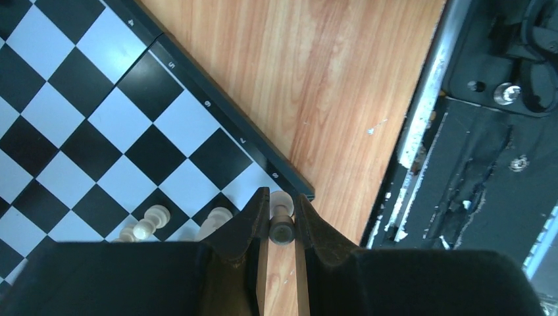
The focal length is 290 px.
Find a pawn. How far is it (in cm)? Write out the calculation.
Pixel: (156, 220)
Endpoints: (136, 237), (165, 208)
Size in the image = √((165 − 136)² + (237 − 208)²) = 41 px
Real size ≈ 2.7 cm
Distance from the camera = focal length × real size / size in the image = 290 × 2.7 / 41 = 19.1 cm
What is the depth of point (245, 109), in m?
0.195
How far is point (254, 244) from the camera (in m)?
0.078
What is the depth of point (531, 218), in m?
0.201
